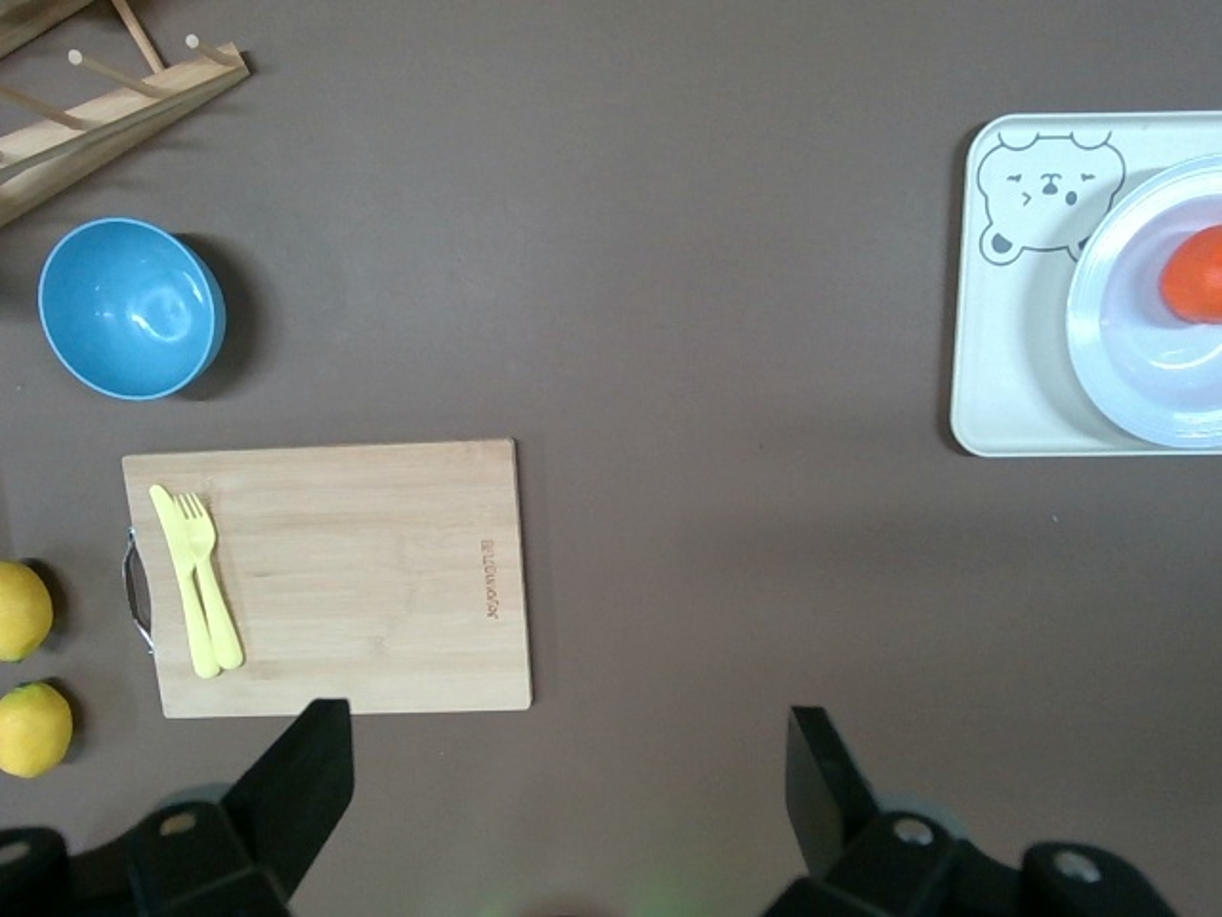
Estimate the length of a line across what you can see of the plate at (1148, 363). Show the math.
True size ≈ 20.0 cm
Edges: (1143, 184), (1143, 438)
Apparent size = 438 − 184 = 254 px
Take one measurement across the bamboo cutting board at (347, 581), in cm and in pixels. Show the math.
True size ≈ 32.6 cm
Edges: (149, 589), (521, 574)
Apparent size = √((521 − 149)² + (589 − 574)²) = 372 px
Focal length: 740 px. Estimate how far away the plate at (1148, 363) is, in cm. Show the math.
Depth = focal length × true size / apparent size = 740 × 20.0 / 254 = 58.3 cm
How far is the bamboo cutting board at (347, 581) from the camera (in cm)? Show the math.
Depth = focal length × true size / apparent size = 740 × 32.6 / 372 = 64.8 cm
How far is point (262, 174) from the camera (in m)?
0.59
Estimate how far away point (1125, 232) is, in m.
0.58
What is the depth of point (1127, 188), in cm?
58.1
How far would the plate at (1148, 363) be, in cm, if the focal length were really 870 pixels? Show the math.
Depth = focal length × true size / apparent size = 870 × 20.0 / 254 = 68.5 cm
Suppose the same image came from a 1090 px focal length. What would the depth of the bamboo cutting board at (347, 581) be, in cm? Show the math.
Depth = focal length × true size / apparent size = 1090 × 32.6 / 372 = 95.5 cm
